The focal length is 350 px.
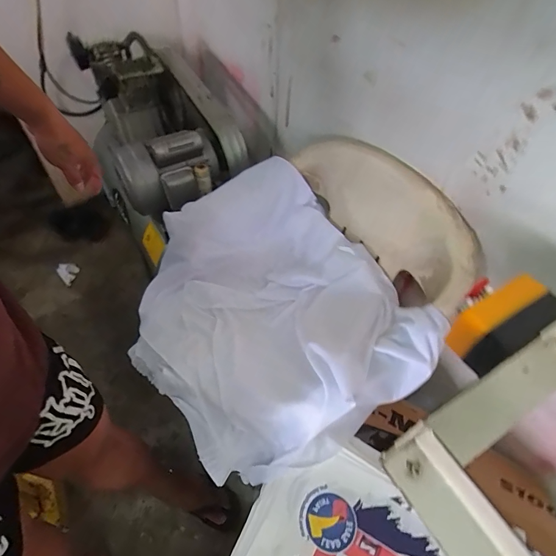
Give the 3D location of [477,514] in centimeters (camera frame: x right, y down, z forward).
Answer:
(18.5, 22.0, 32.4)

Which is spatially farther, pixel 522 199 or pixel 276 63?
pixel 276 63

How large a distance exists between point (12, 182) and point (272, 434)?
1.727m

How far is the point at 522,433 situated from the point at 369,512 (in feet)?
1.185

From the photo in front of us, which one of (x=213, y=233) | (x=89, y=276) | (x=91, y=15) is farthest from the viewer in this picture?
(x=89, y=276)

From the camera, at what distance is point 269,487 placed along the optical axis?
22.69 inches

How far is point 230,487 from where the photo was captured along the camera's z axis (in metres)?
0.992

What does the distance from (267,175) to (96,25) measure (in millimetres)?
849

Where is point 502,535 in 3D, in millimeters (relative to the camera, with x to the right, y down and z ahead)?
(197, 226, 305)

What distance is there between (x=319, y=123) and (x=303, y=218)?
26.0 centimetres

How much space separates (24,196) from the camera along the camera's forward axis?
1621 mm

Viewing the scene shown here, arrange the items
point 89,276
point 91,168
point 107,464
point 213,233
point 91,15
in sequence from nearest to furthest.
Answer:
1. point 91,168
2. point 107,464
3. point 213,233
4. point 91,15
5. point 89,276

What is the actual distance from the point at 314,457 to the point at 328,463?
0.076 feet

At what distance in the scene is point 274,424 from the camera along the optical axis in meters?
0.589

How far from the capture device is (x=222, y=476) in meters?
0.651

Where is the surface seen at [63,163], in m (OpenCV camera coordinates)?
(-0.313, -0.166, 0.508)

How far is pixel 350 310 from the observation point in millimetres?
697

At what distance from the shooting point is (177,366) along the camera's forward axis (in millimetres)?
690

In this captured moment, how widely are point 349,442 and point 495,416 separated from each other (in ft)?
0.893

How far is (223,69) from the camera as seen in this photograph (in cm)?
121.2

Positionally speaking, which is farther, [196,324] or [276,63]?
[276,63]

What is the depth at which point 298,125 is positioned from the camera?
98.5 cm
